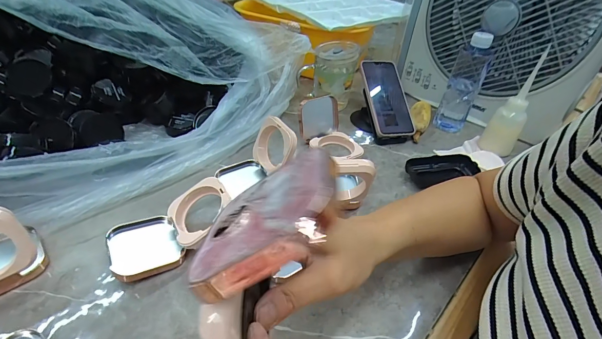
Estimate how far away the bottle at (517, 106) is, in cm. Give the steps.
Edge pixels: (550, 45), (489, 151)
Real size across the view ≈ 20.5 cm
Size in the image = √((550 - 489)² + (151 - 45)²) = 122 px
Focal length ≈ 310 px
Distance = focal length × real size / size in the image = 310 × 20.5 / 122 = 52.1 cm
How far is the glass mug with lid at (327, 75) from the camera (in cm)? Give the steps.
Edge pixels: (358, 44), (339, 110)
Real size across the view ≈ 13.9 cm
Size in the image = √((358 - 339)² + (110 - 44)²) = 69 px
Distance = focal length × real size / size in the image = 310 × 13.9 / 69 = 62.4 cm
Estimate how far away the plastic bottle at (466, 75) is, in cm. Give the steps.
Edge pixels: (486, 31), (445, 131)
Real size across the view ≈ 20.5 cm
Size in the image = √((486 - 445)² + (131 - 31)²) = 108 px
Distance = focal length × real size / size in the image = 310 × 20.5 / 108 = 58.8 cm
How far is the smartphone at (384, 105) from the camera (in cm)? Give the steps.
Edge pixels: (376, 61), (397, 139)
Real size across the view ≈ 15.3 cm
Size in the image = √((397 - 376)² + (139 - 61)²) = 81 px
Distance = focal length × real size / size in the image = 310 × 15.3 / 81 = 58.6 cm
